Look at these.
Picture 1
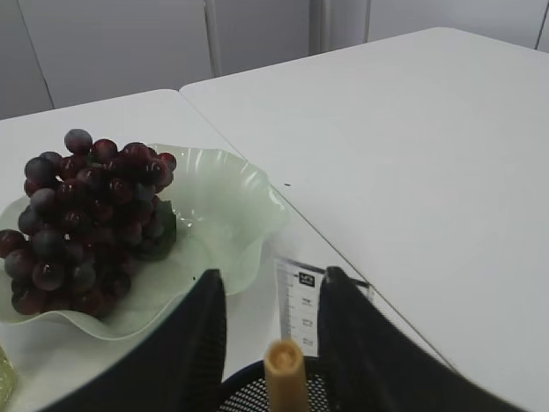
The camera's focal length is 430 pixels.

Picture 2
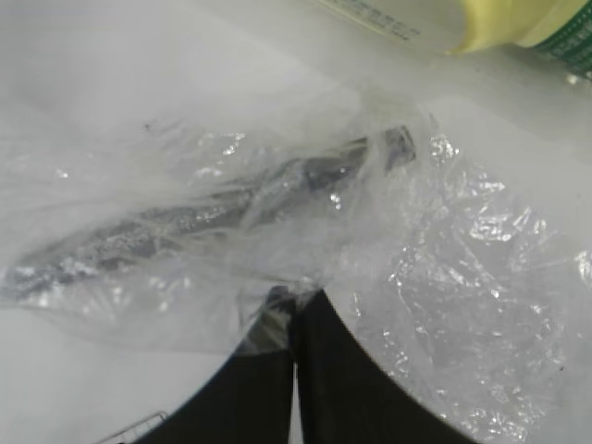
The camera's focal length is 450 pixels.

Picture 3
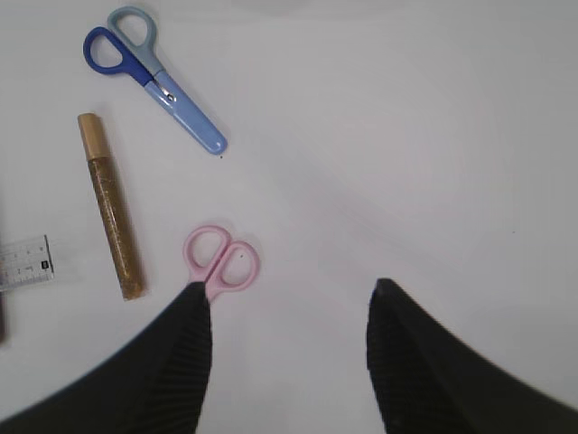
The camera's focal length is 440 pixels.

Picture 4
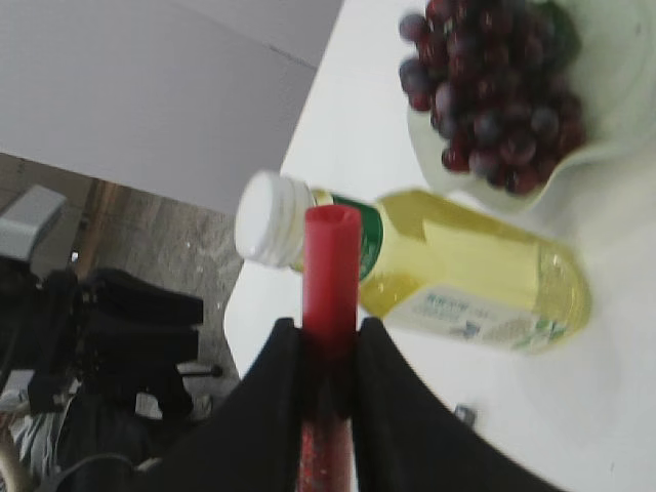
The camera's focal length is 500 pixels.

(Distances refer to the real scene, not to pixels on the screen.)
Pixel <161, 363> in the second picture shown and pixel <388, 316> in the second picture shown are 8 centimeters apart.
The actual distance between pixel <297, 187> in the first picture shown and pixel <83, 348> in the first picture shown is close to 25 centimeters.
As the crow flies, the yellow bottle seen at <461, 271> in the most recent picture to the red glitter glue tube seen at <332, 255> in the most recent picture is 16 centimeters.
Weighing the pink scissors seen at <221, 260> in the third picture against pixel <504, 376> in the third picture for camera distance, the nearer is pixel <504, 376> in the third picture.
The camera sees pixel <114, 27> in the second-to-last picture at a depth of 31 centimeters.
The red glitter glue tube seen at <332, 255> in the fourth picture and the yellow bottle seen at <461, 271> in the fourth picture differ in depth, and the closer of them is the red glitter glue tube.
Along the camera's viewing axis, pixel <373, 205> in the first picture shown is 42 centimeters out.
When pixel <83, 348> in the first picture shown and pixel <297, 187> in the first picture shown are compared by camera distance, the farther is pixel <297, 187> in the first picture shown.
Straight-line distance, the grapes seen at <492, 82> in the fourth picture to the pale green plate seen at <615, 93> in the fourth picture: 9 centimeters.
